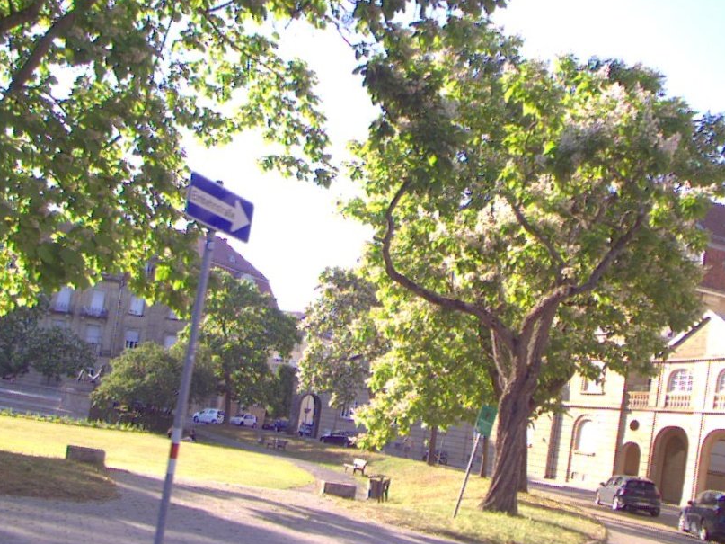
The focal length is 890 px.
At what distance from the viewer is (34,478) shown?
11336 mm

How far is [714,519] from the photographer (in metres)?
24.5

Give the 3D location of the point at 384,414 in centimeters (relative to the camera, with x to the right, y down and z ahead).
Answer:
(68, 415, 2662)

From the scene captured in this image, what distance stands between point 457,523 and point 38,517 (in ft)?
23.9

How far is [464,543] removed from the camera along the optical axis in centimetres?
1259

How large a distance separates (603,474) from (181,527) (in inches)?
2131

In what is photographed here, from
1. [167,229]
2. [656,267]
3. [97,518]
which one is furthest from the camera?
[656,267]

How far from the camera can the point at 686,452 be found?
57.6m

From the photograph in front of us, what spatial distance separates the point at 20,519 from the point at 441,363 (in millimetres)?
17922

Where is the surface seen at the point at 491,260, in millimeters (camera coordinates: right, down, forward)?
(2756, -210, 19355)

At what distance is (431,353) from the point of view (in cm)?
2534

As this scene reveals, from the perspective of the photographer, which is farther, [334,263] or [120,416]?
[120,416]

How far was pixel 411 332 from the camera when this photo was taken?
1037 inches

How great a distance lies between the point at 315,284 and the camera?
57.8m

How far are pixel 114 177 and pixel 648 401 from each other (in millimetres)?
47716

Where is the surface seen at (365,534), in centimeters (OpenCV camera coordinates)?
(4, 338, 1158)

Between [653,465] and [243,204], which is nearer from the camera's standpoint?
[243,204]

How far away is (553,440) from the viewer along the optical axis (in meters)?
64.8

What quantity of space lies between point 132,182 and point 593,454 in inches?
1913

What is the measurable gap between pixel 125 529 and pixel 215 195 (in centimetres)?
459

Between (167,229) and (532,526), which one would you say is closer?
(532,526)

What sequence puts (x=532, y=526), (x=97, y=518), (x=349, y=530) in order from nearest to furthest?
(x=97, y=518)
(x=349, y=530)
(x=532, y=526)

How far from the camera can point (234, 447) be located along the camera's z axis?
5418 centimetres
